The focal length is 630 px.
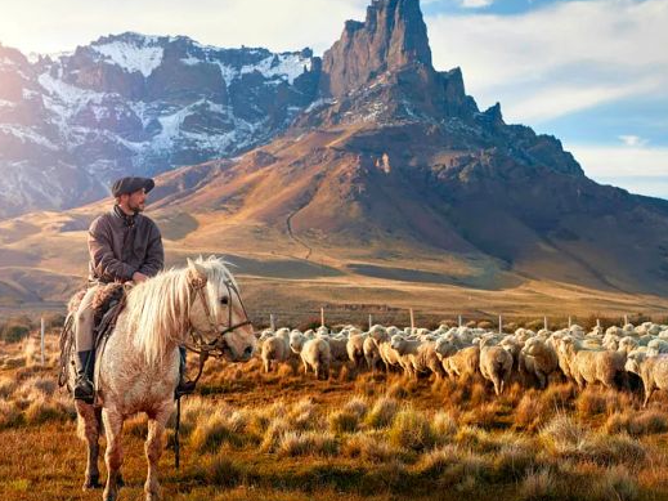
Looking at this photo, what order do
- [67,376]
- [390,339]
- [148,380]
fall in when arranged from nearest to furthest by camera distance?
[148,380] < [67,376] < [390,339]

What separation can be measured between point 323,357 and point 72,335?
522 inches

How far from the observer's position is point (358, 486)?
26.8 ft

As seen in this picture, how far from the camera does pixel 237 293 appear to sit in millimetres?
6999

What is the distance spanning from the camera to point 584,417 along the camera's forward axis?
519 inches

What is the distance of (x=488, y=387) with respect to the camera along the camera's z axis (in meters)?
17.2

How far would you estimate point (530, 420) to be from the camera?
42.4 feet

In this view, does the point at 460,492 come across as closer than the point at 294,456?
Yes

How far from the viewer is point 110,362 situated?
752 cm

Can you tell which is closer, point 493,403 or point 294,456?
point 294,456

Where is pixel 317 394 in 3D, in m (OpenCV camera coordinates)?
(-0.46, 4.09, 18.03)

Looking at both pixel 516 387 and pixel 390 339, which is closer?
pixel 516 387

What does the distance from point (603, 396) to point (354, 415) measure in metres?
6.17

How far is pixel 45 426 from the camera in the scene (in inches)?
486

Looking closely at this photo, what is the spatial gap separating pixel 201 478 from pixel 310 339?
1485 centimetres

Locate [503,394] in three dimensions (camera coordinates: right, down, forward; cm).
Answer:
(434, 368, 1600)

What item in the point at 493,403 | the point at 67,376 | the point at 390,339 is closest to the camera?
the point at 67,376

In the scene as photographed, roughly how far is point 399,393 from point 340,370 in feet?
16.3

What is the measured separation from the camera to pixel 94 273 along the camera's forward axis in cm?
852

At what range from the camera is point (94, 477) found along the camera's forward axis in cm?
834

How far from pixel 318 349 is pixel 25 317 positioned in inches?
1471

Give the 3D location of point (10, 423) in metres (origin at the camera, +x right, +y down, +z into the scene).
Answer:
(-6.28, 3.36, 12.76)

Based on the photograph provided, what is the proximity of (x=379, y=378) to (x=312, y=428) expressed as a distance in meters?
9.50
